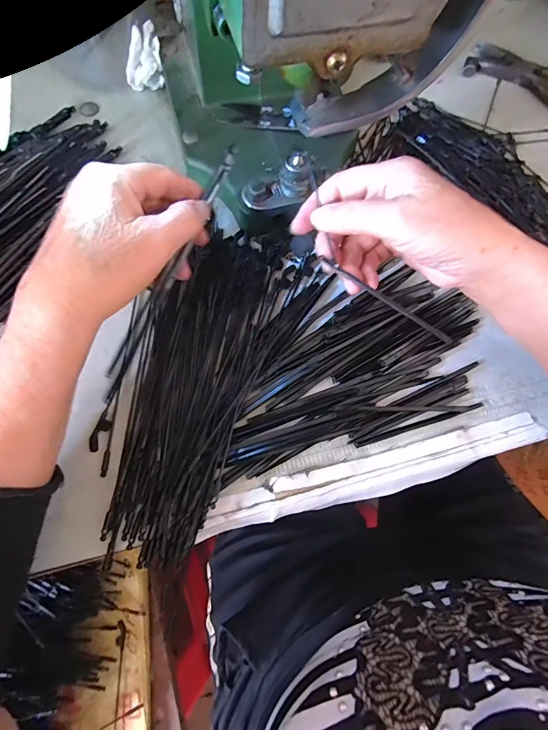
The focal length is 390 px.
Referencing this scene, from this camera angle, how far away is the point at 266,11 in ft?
0.514

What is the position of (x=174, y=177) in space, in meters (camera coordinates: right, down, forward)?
(-0.061, -0.115, 0.240)

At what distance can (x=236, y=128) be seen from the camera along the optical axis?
0.326 metres

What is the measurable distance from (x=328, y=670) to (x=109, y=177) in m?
0.294

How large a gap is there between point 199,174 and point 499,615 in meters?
0.373

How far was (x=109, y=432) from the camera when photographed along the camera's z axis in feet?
0.871

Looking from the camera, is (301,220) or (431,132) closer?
(301,220)

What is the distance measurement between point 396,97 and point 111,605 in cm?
51.5

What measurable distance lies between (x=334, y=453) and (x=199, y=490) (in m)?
0.094

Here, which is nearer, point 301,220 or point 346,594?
point 301,220

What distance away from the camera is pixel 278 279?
305 mm

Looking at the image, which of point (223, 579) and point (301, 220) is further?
point (223, 579)

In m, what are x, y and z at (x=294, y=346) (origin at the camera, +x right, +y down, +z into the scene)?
(0.015, -0.013, 0.287)

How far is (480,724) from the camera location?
0.174 meters

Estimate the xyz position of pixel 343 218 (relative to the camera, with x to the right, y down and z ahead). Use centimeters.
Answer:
(4.3, -9.1, 24.1)

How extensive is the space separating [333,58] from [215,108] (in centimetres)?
18.3

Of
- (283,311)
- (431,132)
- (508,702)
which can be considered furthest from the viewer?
(431,132)

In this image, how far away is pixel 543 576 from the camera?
0.364 metres

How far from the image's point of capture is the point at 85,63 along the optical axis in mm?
373

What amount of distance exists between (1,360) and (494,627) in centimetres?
30.0

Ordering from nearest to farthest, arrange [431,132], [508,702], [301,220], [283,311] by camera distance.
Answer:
[508,702], [301,220], [283,311], [431,132]

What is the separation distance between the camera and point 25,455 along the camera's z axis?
0.189 m

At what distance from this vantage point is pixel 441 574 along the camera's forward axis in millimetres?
377
